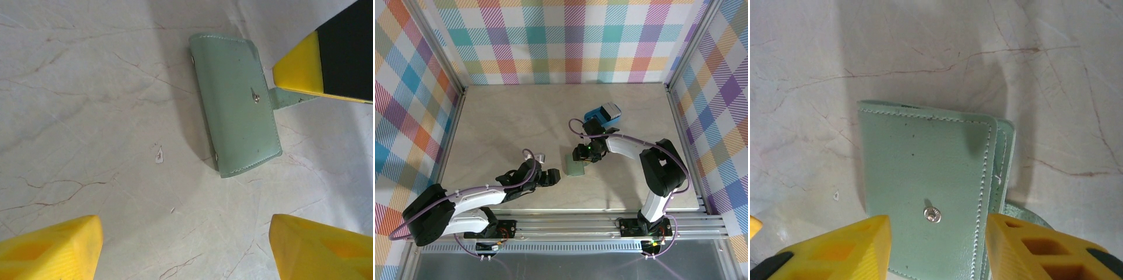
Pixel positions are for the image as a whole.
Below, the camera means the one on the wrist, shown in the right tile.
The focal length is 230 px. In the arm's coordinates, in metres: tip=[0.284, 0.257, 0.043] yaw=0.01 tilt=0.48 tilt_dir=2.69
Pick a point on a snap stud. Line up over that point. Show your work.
Snap stud: pixel (932, 215)
Where the gripper would land: (953, 206)
Error right in the picture ≈ -0.011 m
Error up in the picture ≈ -0.007 m
Picture right, in the arm's axes = (cos(yaw), sin(yaw)) = (cos(0.01), sin(0.01)) = (1.000, 0.010)
Picture up, in the arm's axes = (-sin(yaw), cos(yaw)) = (-0.010, 1.000)
Move = error right × picture right + error up × picture up = -0.011 × (1.000, 0.010) + (-0.007) × (-0.010, 1.000) = (-0.011, -0.007) m
New position = tip + move = (0.284, 0.257) + (-0.011, -0.007) = (0.273, 0.250) m
Length of the move = √((-0.011)² + (-0.007)²) = 0.013 m
Already lined up (within 0.02 m)? 0.013 < 0.02, so yes
